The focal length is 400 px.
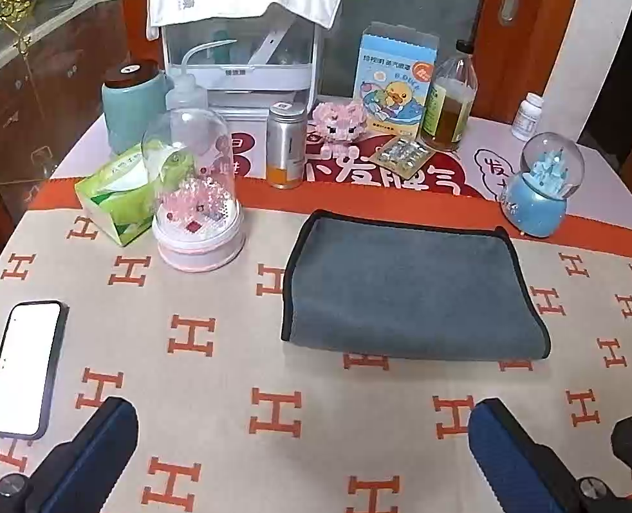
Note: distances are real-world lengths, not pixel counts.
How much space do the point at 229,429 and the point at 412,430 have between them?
0.552ft

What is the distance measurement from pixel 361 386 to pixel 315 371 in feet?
0.153

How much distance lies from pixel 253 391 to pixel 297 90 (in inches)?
18.74

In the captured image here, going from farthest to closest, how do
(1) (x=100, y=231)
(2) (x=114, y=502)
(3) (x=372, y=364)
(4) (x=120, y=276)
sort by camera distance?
(1) (x=100, y=231), (4) (x=120, y=276), (3) (x=372, y=364), (2) (x=114, y=502)

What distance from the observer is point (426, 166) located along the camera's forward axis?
619 mm

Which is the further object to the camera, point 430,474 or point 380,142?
point 380,142

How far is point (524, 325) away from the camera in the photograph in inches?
15.64

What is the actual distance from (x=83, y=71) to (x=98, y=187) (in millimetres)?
572

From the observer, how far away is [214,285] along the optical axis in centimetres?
42.3

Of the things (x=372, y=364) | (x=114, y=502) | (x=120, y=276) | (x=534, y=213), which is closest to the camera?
(x=114, y=502)

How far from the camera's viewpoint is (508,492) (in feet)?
0.262

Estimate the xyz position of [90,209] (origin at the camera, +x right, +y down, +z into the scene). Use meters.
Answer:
(-0.284, -0.064, 0.442)

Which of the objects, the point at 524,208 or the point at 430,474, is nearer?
the point at 430,474

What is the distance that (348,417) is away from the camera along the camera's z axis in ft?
1.114

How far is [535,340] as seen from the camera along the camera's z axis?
380mm

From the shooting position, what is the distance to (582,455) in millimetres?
318

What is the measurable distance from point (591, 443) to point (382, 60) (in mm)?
607

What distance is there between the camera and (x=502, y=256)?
1.559 feet

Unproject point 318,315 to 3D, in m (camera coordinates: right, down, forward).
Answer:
(0.002, 0.057, 0.375)

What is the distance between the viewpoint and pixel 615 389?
1.223 feet

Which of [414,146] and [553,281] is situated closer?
[553,281]

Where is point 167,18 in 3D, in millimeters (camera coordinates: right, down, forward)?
(-212, -357, 480)

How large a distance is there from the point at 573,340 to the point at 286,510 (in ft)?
1.287
